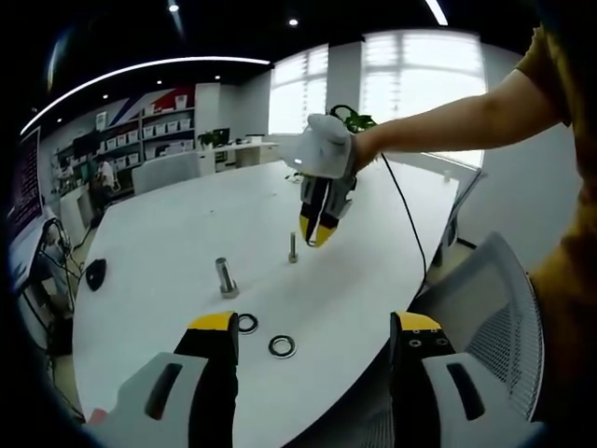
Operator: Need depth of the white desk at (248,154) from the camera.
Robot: 136.9 inches
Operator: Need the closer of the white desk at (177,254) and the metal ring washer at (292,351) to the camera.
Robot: The metal ring washer
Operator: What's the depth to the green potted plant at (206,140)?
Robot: 118.5 inches
